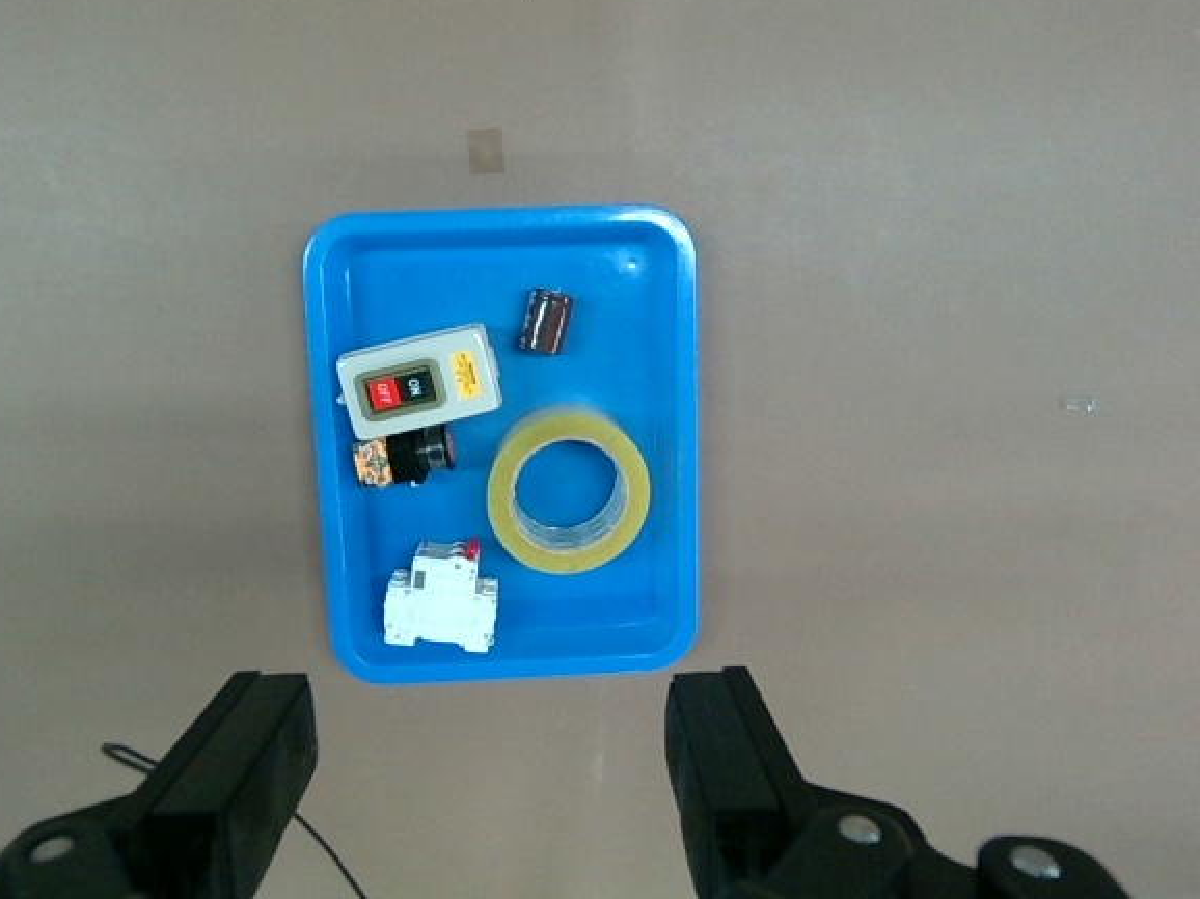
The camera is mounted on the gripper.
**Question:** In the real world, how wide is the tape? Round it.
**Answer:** roughly 0.11 meters

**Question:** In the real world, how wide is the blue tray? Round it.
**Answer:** roughly 0.26 meters

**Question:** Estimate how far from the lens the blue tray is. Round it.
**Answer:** roughly 0.56 meters

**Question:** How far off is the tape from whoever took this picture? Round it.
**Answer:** roughly 0.56 meters

